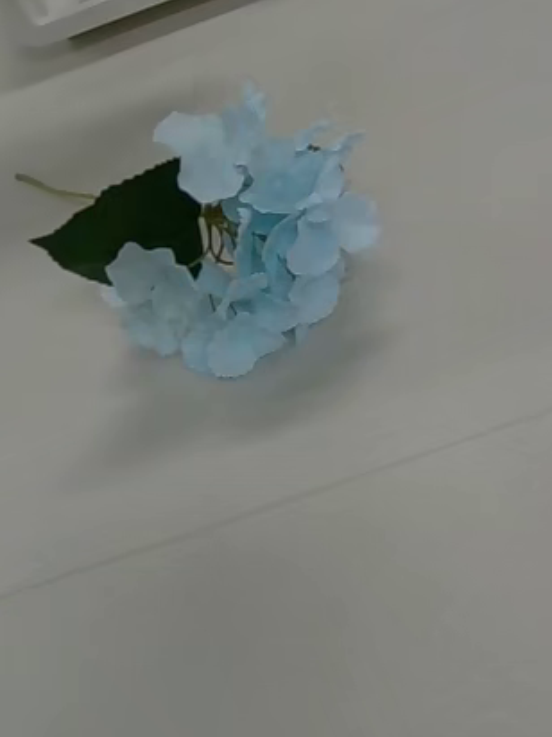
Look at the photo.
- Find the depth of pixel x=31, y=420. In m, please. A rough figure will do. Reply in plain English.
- About 0.43 m.
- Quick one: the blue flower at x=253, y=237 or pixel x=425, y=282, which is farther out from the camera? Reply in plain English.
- Pixel x=425, y=282.
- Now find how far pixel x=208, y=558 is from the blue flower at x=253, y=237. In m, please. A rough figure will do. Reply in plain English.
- About 0.16 m.
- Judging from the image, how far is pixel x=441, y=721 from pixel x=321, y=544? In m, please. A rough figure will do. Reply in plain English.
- It's about 0.09 m.
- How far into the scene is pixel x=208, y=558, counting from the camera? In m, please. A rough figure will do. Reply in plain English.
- About 0.36 m from the camera.
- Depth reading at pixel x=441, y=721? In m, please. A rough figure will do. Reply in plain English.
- I'd say 0.31 m.
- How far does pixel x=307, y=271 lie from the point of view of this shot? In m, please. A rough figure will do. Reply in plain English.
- The depth is 0.36 m.
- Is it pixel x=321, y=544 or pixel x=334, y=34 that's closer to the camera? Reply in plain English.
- Pixel x=321, y=544 is closest.
